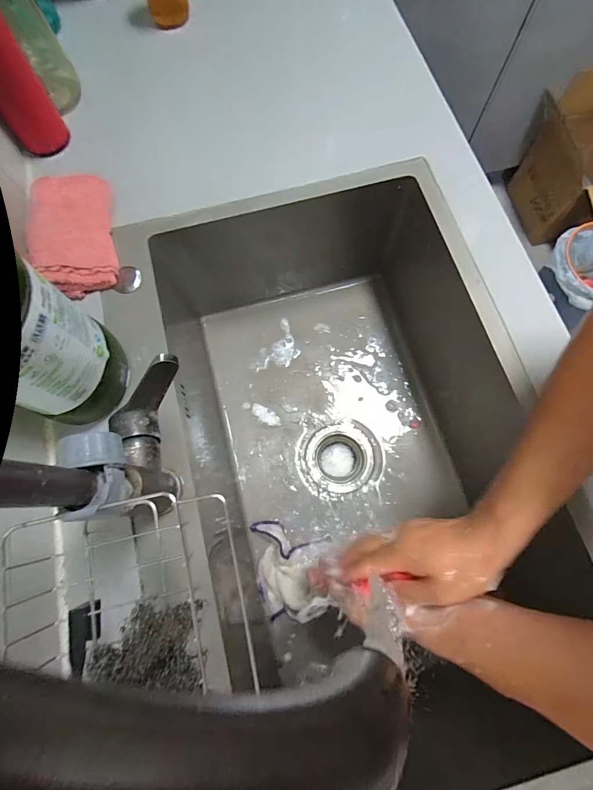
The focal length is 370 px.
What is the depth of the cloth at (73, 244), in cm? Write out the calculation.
Edges: (73, 174), (73, 299)
Physical size ≈ 15.2 cm
Size in pixels = 299 − 174 = 125 px
Distance from the camera = focal length × physical size / size in pixels = 370 × 15.2 / 125 = 45.0 cm
